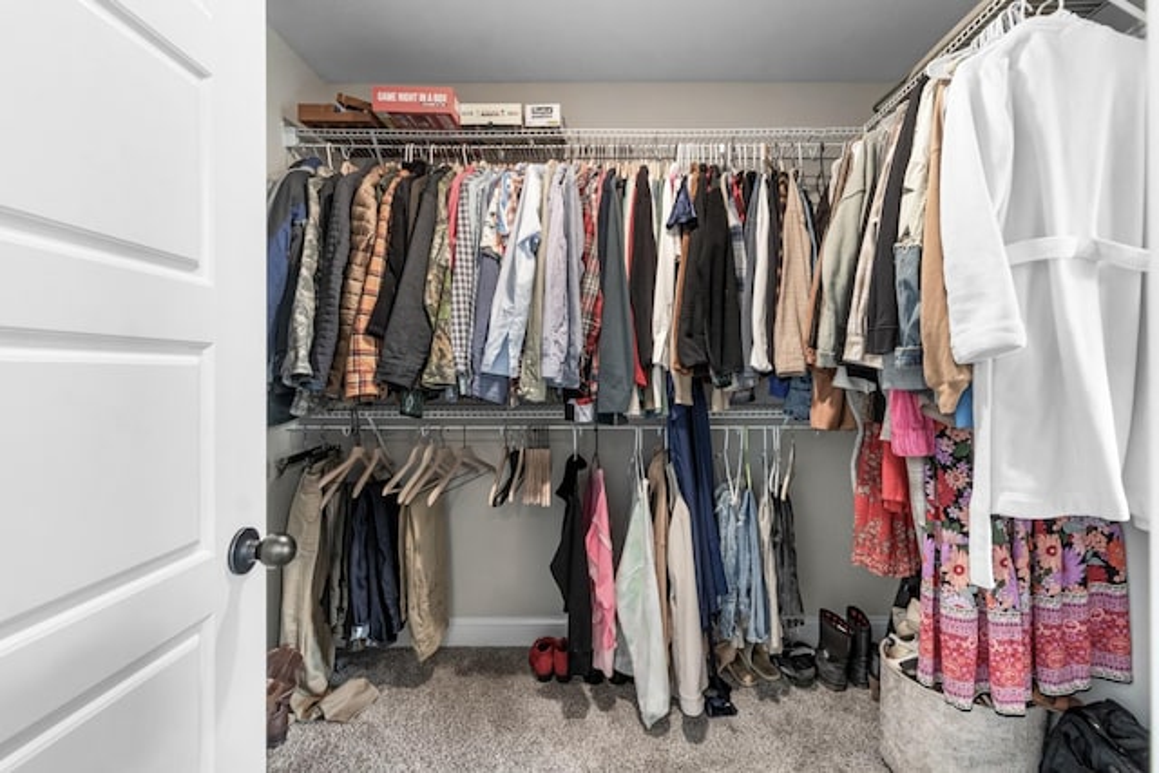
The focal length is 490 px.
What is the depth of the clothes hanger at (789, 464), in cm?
202.1
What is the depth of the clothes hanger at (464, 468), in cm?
203.1
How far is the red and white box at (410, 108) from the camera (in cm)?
176.5
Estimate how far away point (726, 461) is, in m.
1.93
